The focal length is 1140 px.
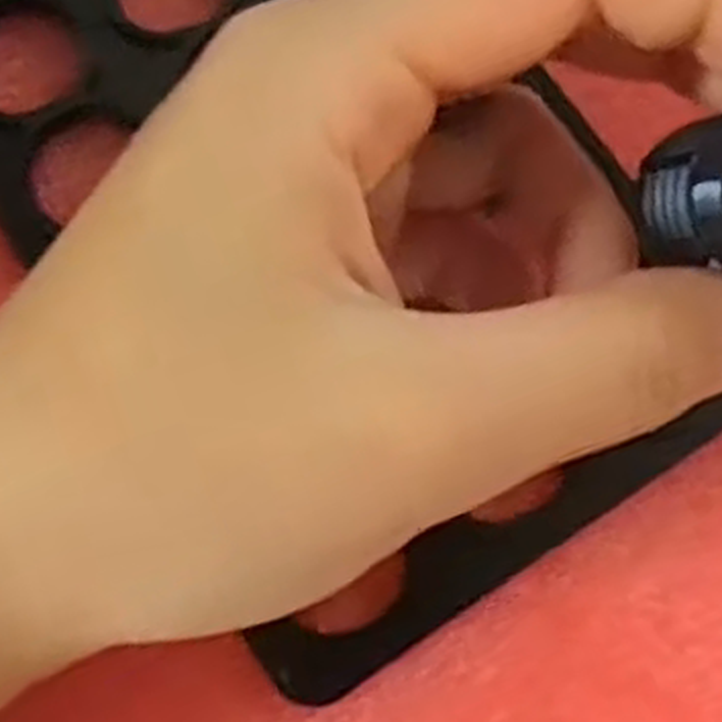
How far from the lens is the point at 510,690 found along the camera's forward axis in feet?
0.629

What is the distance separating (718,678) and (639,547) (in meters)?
0.024

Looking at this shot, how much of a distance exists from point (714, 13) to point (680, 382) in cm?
4.5

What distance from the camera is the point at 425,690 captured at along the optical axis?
191mm

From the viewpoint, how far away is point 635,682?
0.193 meters

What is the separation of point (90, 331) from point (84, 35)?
99 mm

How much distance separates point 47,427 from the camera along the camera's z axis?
13.5 cm

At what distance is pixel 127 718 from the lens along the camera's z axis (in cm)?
18.2

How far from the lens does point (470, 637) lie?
193mm

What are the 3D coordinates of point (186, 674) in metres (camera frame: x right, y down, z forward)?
(-0.028, 0.049, 0.185)

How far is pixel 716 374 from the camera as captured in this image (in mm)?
143

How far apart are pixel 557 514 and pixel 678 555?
2.2 cm

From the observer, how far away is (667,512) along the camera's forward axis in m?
0.201

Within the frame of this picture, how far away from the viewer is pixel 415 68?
0.133m

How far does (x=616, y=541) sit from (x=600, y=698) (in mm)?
25

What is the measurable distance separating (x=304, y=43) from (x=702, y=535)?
11.6 centimetres

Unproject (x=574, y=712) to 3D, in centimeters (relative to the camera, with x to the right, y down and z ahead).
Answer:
(3.4, 5.6, 19.1)

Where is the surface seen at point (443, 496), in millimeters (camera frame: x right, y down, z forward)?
(10, 16, 136)
